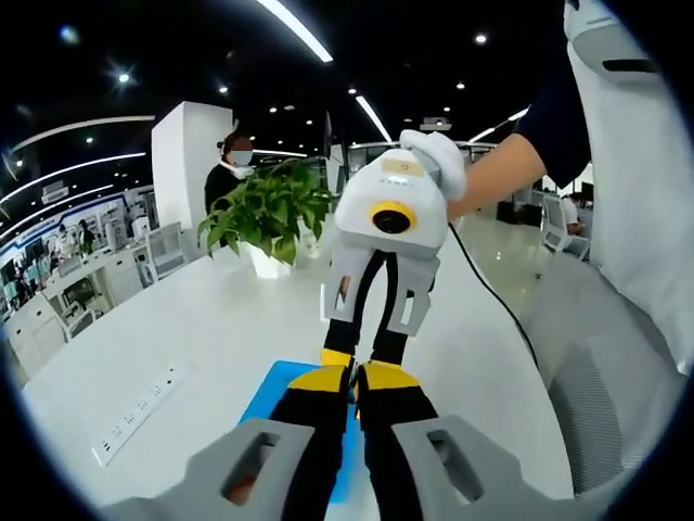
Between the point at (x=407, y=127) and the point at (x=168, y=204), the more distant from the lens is the point at (x=407, y=127).
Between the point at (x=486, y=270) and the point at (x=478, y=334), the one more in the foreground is the point at (x=478, y=334).
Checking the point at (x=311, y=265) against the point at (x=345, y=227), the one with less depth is the point at (x=345, y=227).
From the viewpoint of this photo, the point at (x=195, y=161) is 2.34 meters away.
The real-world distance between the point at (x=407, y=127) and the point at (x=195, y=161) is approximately 4.61 meters.
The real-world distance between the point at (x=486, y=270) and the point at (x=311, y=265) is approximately 2.42 meters.
